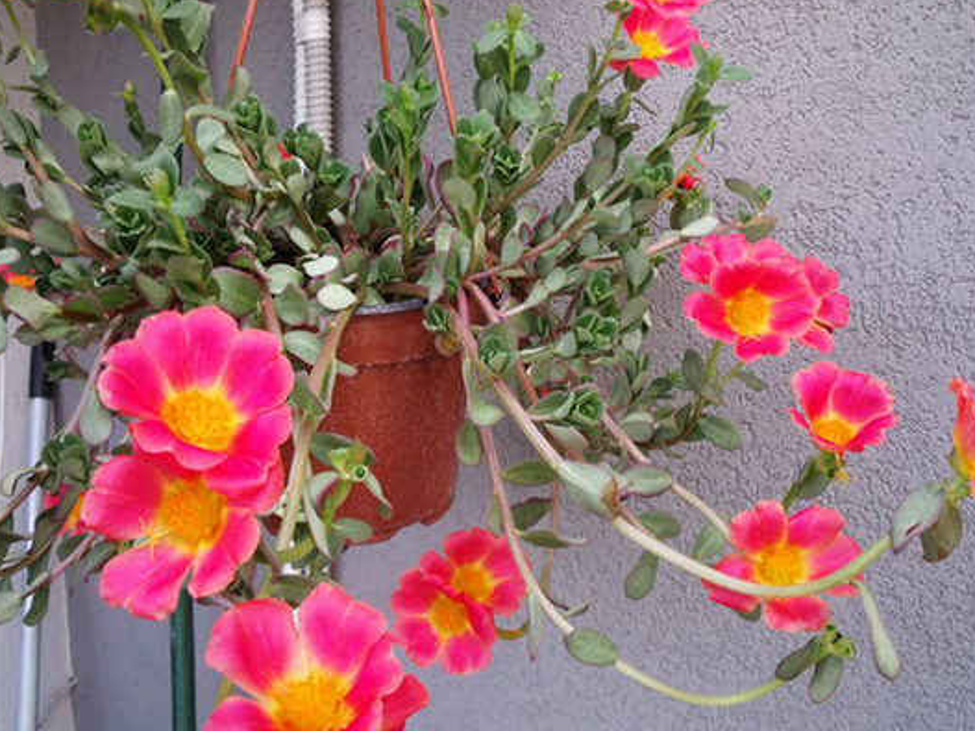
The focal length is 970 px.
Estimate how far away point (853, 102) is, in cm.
45.4
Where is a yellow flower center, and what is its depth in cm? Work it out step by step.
Location: (202, 419)
Edges: (163, 404), (234, 432)
Apparent size = sqrt((234 - 163)^2 + (432 - 404)^2) = 76 px
Physical size ≈ 2.2 cm
Depth = focal length * physical size / apparent size = 970 * 2.2 / 76 = 28.1 cm
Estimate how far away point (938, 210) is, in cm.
44.1
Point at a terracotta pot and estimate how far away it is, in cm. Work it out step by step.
Location: (400, 415)
Edges: (389, 306), (409, 524)
Apparent size = sqrt((409 - 389)^2 + (524 - 306)^2) = 219 px
Physical size ≈ 9.0 cm
Depth = focal length * physical size / apparent size = 970 * 9.0 / 219 = 39.9 cm
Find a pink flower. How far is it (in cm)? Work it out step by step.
Location: (171, 530)
Edges: (86, 526), (272, 506)
Apparent size = sqrt((272 - 86)^2 + (526 - 506)^2) = 187 px
Physical size ≈ 5.3 cm
Depth = focal length * physical size / apparent size = 970 * 5.3 / 187 = 27.5 cm
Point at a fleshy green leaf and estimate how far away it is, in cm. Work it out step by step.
Location: (879, 637)
Edges: (861, 582), (894, 678)
Apparent size = sqrt((894 - 861)^2 + (678 - 582)^2) = 102 px
Physical size ≈ 2.9 cm
Depth = focal length * physical size / apparent size = 970 * 2.9 / 102 = 27.6 cm
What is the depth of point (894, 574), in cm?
47.3
